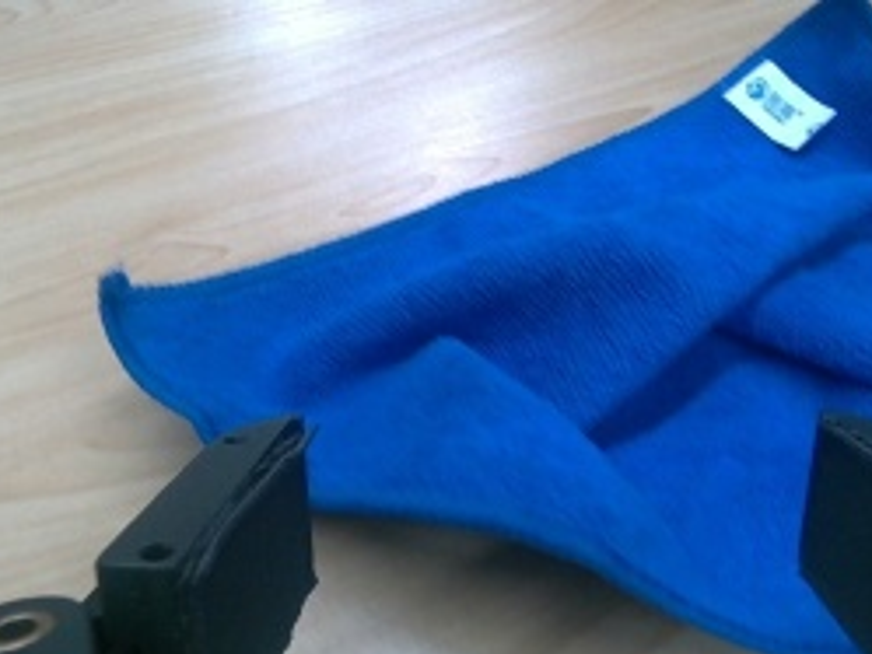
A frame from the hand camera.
**Question:** Which horizontal direction does the bright blue square terry cloth located at (565, 354) take toward the small white label in this image, right or left?
**Answer:** right

**Question:** In the robot's view, is the small white label wider than 10 mm?
**Answer:** yes

**Question:** Camera-relative depth: does the small white label move closer or farther to get to the bright blue square terry cloth located at (565, 354)?
**Answer:** closer

